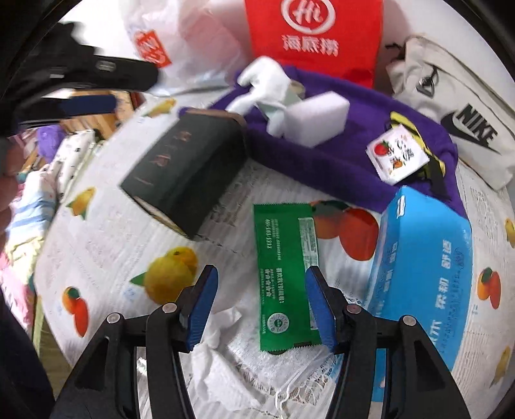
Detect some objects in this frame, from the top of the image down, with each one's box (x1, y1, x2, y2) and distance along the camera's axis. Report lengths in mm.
purple fabric basket: [212, 67, 467, 218], 164 mm
white sponge block: [284, 91, 350, 148], 183 mm
small white sachet: [366, 125, 429, 185], 176 mm
green packet: [254, 204, 321, 353], 167 mm
crumpled white tissue: [191, 307, 260, 411], 121 mm

